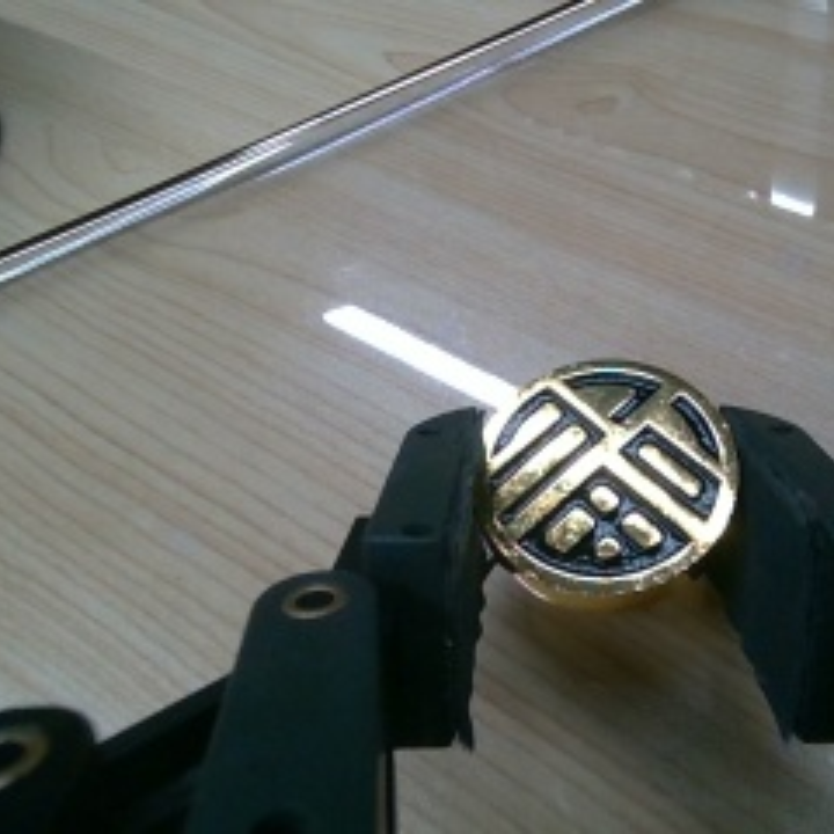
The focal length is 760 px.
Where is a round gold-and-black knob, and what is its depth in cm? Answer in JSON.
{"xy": [609, 481], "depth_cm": 9.1}
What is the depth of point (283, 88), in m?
0.194
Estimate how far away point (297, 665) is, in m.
0.060
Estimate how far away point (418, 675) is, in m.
0.073
